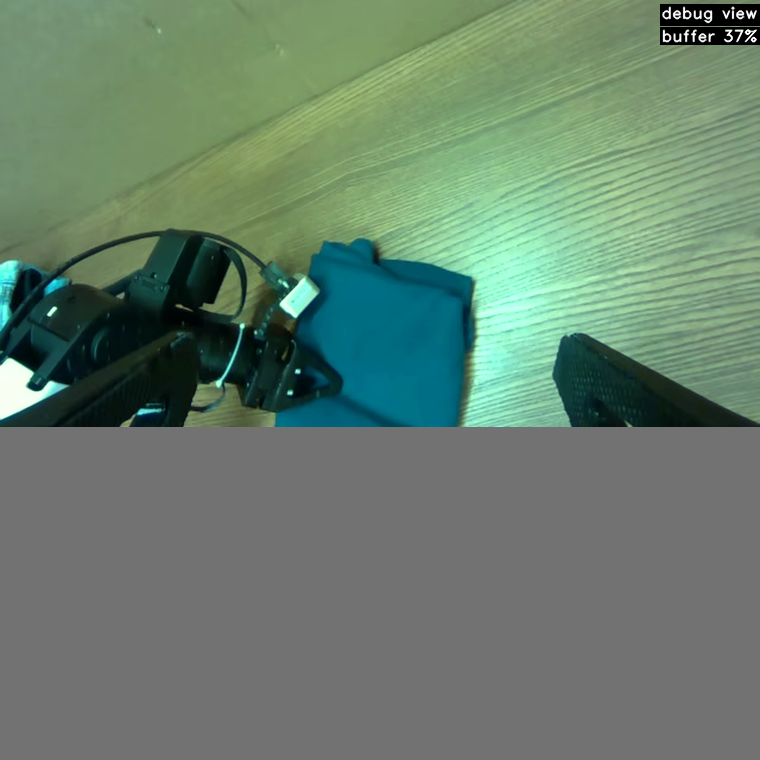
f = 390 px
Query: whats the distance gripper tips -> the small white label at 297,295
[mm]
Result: around 326 millimeters
